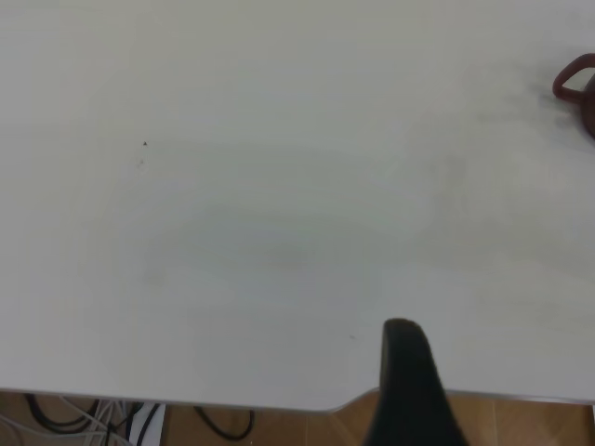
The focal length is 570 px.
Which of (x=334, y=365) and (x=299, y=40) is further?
(x=299, y=40)

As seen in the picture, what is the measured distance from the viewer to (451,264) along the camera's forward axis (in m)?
0.500

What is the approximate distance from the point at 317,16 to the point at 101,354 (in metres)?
0.393

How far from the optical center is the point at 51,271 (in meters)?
0.468

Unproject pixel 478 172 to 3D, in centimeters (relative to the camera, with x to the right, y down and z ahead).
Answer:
(16.4, -5.4, 53.7)

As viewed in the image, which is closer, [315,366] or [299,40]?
[315,366]

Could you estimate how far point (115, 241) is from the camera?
0.482 meters

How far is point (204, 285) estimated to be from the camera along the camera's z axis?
47.3 centimetres

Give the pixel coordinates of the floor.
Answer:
(186,430)

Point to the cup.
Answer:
[589, 110]

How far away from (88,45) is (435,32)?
1.148ft

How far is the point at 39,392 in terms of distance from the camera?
1.408 feet

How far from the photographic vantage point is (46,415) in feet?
4.104

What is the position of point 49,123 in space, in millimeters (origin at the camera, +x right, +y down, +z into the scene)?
(-230, -97, 520)

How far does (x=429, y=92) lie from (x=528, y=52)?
12.1 centimetres

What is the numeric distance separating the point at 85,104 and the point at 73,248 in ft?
0.467

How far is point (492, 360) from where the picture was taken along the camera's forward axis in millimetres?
470

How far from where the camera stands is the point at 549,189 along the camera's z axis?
0.536 metres
